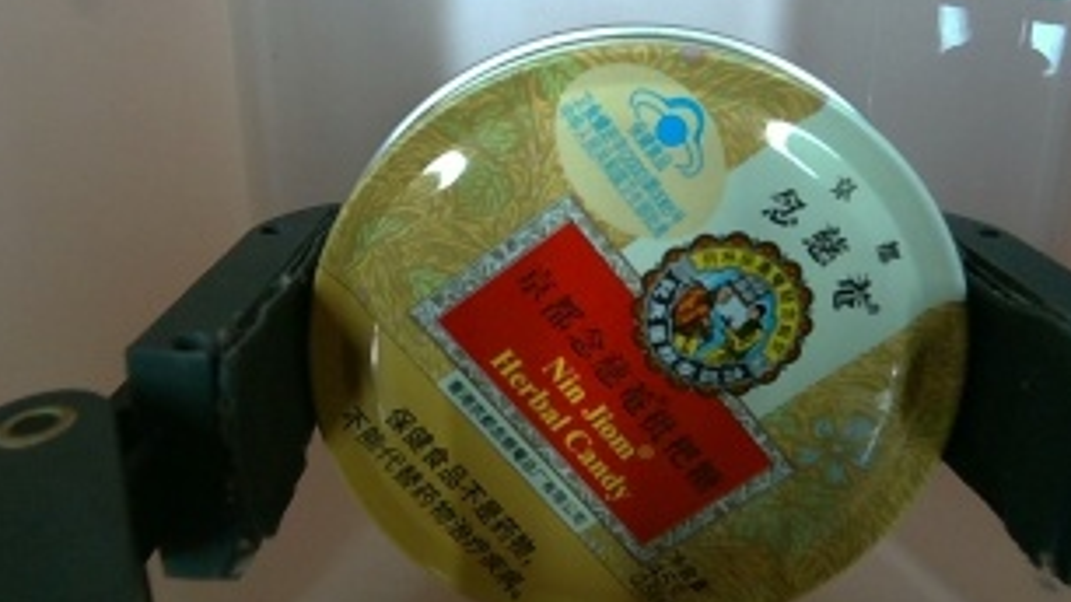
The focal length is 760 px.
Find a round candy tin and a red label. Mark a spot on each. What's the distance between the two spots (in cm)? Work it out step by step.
Round candy tin: at (638, 313), depth ≈ 6.9 cm
Red label: at (656, 442), depth ≈ 7.2 cm
Difference across the image ≈ 1.3 cm
Depth difference = 7.2 − 6.9 = 0.3 cm
Total distance = √(difference across the image² + depth difference²) = √(1.3² + 0.3²) = 1.3 cm
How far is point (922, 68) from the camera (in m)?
0.124
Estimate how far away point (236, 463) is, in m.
0.062
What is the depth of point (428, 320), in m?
0.071
